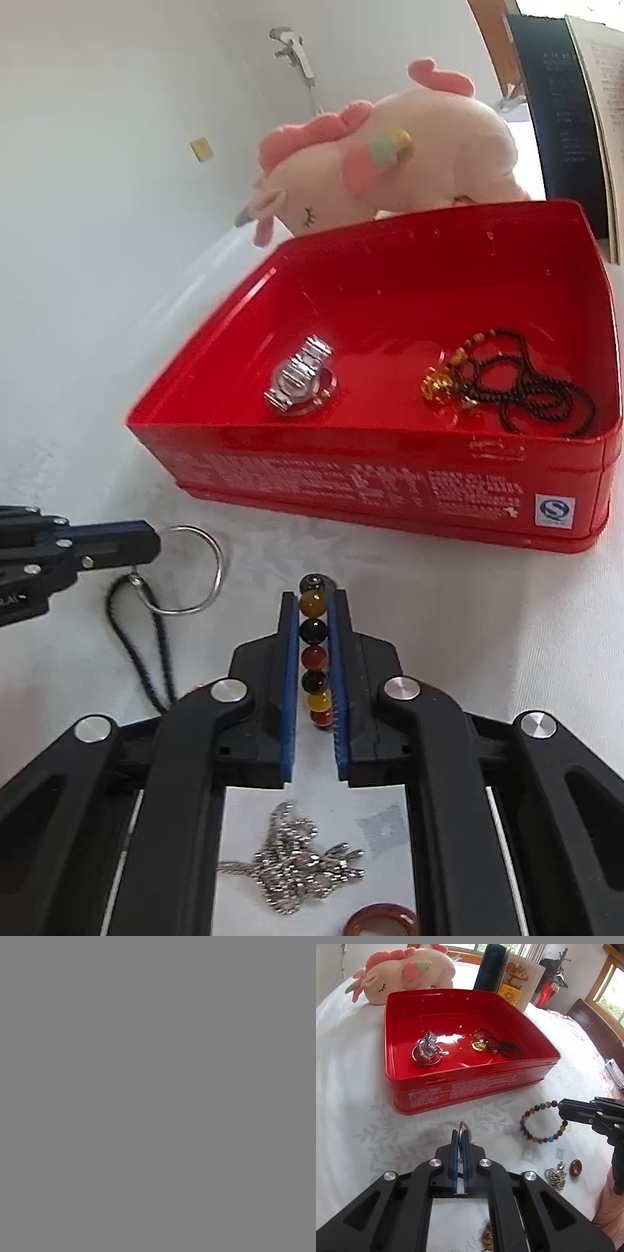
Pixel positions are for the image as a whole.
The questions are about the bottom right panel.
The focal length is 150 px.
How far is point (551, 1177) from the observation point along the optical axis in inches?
6.35

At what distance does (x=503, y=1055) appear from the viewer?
0.261 m

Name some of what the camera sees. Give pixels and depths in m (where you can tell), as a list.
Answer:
- thin silver metal ring (464, 1127)
- open red rectangular tin (402, 1038): 0.223 m
- small brown ring-shaped pendant (575, 1167)
- pink plush unicorn (404, 972)

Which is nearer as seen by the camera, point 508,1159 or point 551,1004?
point 508,1159

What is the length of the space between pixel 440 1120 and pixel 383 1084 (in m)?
0.093

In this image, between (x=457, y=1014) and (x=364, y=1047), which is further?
(x=457, y=1014)

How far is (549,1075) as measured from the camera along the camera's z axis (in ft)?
0.886

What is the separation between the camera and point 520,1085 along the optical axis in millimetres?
219

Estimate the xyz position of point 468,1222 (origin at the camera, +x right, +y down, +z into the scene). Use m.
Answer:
(0.001, 0.134, 0.115)

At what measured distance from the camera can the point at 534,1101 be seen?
22.3 cm

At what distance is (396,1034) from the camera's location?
224 millimetres

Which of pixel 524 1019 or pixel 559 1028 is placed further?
pixel 559 1028

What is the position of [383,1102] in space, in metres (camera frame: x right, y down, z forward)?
(-0.108, 0.005, 0.160)

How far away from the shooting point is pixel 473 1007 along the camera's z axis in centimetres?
30.5

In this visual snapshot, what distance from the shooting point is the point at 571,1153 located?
19.0 cm

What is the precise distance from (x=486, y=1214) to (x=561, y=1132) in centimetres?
12.7

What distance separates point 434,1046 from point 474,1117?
0.118m

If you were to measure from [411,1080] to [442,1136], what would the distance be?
78 mm
